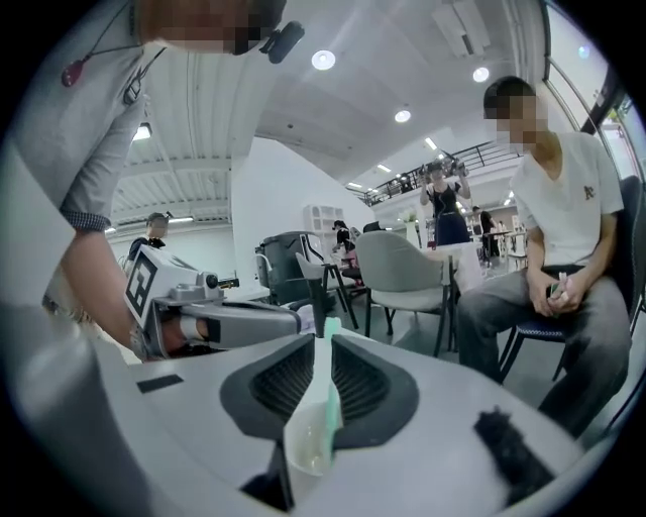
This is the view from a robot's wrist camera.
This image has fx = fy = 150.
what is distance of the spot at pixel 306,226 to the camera 318.6 cm
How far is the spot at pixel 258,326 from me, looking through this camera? 11.9 cm
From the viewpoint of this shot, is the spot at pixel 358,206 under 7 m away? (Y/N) Y
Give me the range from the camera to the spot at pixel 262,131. 370.2 cm
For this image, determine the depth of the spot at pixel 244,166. 186.3 cm
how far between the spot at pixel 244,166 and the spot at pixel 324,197 195.5 cm
